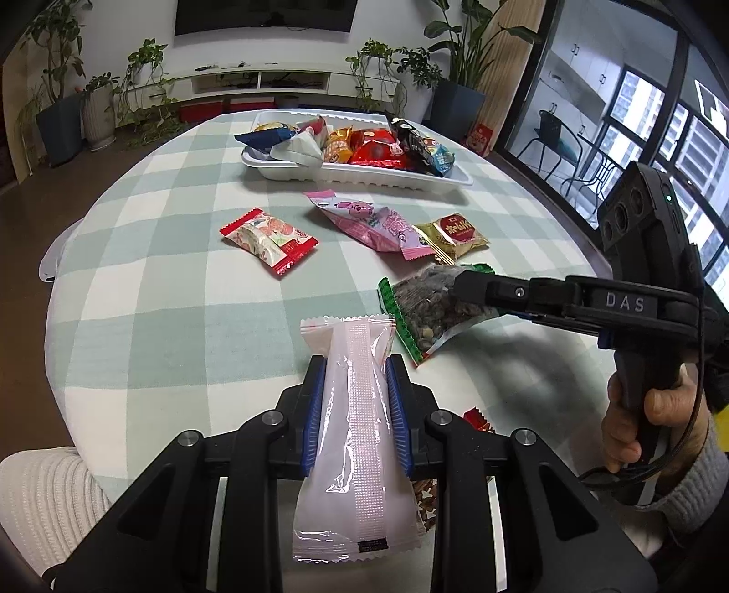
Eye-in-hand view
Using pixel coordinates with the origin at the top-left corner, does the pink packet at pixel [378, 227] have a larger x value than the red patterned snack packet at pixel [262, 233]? yes
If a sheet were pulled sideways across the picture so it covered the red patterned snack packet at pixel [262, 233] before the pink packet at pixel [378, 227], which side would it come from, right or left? left
